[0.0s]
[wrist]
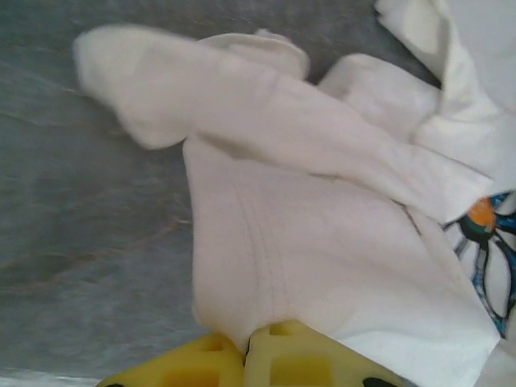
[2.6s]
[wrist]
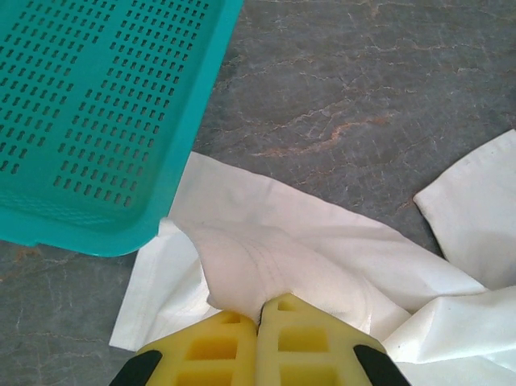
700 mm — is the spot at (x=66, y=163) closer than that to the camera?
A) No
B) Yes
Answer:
B
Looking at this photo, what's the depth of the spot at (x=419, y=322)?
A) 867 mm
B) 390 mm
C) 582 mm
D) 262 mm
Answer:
D
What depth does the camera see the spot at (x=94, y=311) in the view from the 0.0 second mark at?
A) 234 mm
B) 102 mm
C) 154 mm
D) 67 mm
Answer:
A
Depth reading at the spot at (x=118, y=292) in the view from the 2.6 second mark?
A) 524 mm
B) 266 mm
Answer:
B
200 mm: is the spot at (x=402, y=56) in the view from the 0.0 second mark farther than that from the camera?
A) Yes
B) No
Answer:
A
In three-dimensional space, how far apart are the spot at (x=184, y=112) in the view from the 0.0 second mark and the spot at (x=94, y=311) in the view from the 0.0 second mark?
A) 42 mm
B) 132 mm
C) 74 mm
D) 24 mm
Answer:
B
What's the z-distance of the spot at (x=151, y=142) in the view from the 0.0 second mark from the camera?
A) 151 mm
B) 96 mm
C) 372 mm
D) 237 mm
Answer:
D
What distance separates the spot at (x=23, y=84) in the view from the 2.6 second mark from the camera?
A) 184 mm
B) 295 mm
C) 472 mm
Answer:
B
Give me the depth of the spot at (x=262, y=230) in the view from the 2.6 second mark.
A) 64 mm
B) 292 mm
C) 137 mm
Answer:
B
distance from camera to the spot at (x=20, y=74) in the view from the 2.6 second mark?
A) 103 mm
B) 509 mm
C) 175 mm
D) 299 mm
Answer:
D
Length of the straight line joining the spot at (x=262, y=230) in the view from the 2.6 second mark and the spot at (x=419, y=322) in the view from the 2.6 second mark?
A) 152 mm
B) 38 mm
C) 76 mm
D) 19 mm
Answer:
A
